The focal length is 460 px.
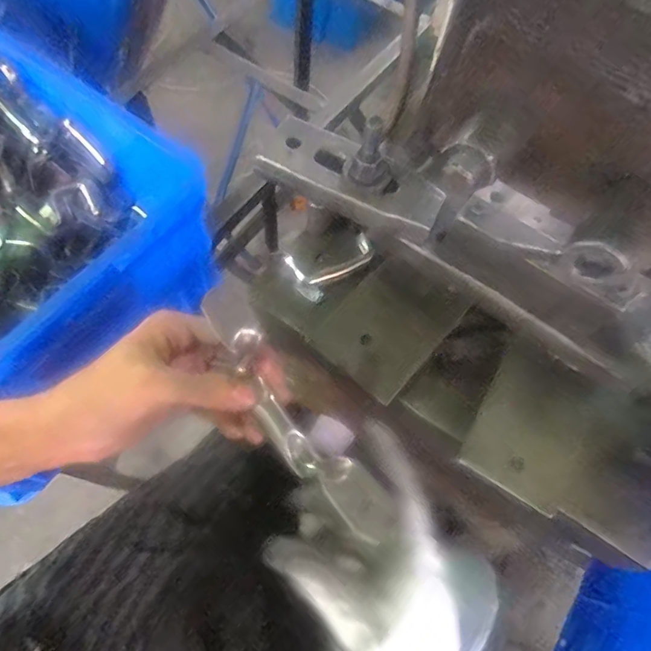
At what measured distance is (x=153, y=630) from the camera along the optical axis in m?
0.333

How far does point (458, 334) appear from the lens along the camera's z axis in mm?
375

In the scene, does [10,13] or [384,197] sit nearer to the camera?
[384,197]

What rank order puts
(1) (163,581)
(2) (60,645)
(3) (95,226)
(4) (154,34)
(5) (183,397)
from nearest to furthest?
(5) (183,397), (2) (60,645), (1) (163,581), (3) (95,226), (4) (154,34)

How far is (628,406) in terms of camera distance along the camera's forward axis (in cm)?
34.6

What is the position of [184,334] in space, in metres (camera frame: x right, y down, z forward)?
(-0.076, 0.005, 0.248)

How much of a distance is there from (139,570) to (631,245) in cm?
42.0

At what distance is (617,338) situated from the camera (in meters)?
0.343

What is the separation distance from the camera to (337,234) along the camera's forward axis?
1.384ft

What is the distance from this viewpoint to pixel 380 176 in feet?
1.203

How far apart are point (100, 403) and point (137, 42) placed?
80.8 cm

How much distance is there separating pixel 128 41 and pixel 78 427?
75.9cm

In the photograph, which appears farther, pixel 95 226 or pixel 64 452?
pixel 95 226

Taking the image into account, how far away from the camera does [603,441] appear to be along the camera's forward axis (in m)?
0.350

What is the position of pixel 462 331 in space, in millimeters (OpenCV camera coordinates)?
(112, 5, 376)

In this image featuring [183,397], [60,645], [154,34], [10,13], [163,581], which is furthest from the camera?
[154,34]

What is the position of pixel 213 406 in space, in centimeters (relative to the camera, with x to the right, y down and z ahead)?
(-5.6, 4.0, 23.1)

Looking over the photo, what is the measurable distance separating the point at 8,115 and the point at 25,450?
1.347ft

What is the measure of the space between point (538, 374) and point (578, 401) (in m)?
0.035

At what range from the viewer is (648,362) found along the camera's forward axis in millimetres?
336

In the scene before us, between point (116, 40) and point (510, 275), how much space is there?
2.406 ft

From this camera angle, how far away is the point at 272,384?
24.5cm
